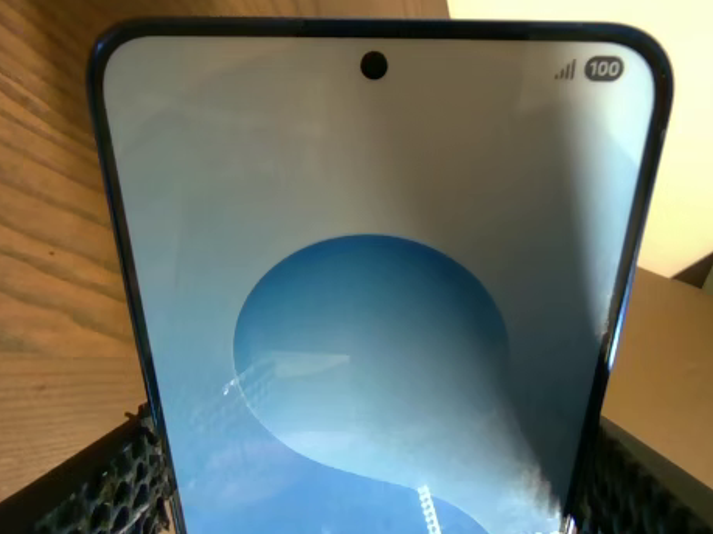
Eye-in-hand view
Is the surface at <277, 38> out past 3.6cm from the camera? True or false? True
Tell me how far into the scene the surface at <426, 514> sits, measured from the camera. Roughly 9.0cm
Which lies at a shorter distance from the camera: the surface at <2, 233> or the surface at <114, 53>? The surface at <114, 53>
